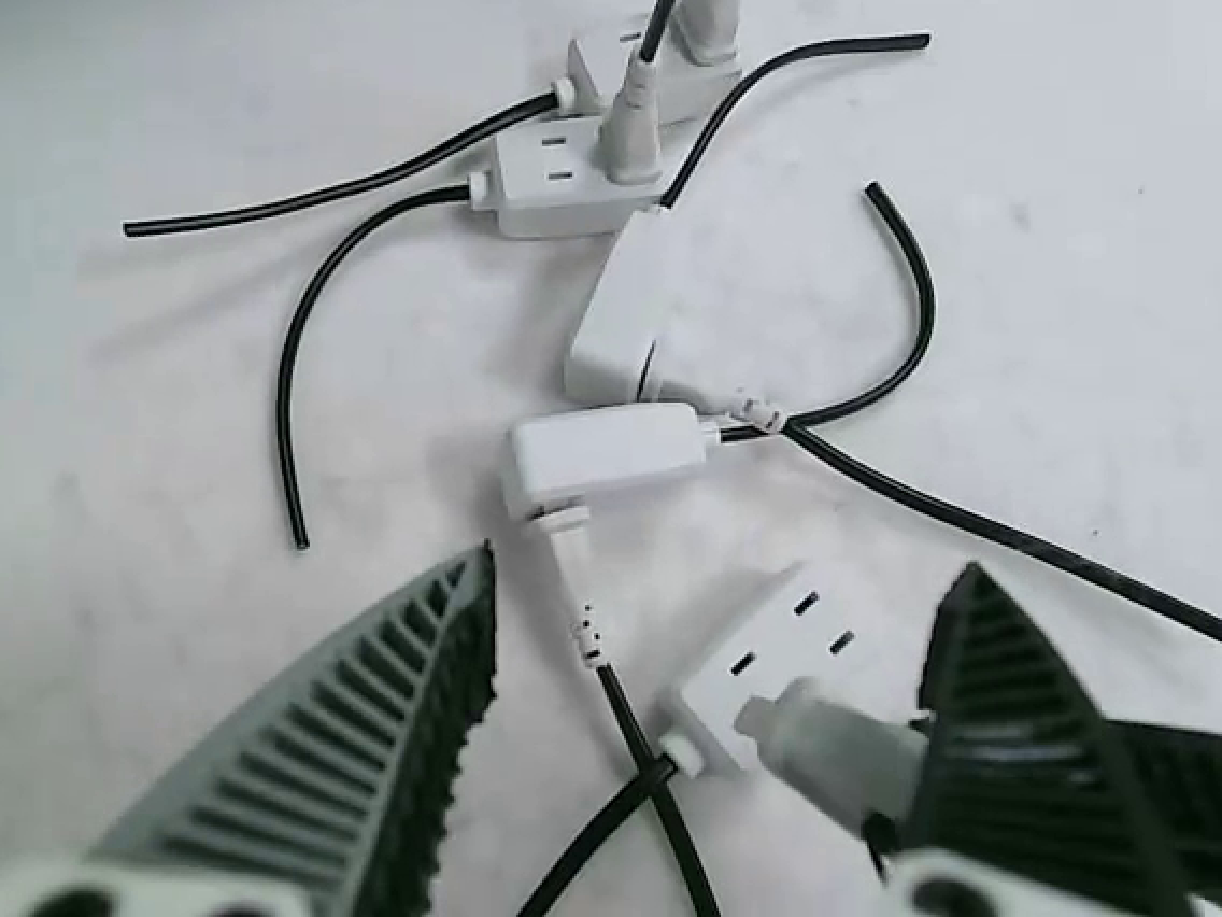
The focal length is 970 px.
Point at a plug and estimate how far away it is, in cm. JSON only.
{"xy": [797, 636], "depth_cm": 22.9}
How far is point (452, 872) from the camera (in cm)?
22.6
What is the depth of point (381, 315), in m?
0.278
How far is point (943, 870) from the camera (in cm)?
7.6
